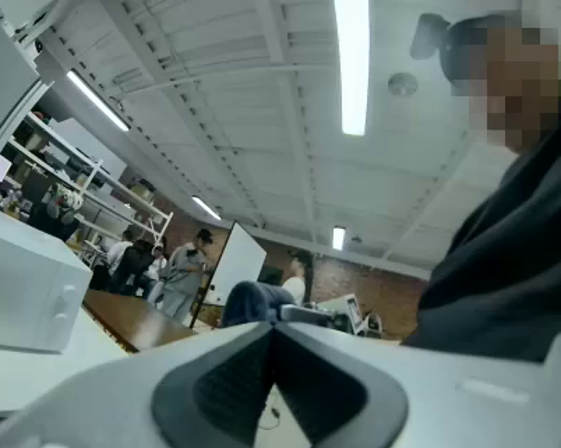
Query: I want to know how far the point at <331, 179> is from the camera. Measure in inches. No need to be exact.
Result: It's roughly 114in from the lens.
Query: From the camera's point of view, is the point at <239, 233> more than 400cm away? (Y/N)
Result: N
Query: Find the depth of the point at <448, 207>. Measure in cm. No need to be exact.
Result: It's about 252cm away.
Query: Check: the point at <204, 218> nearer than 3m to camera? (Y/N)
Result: N
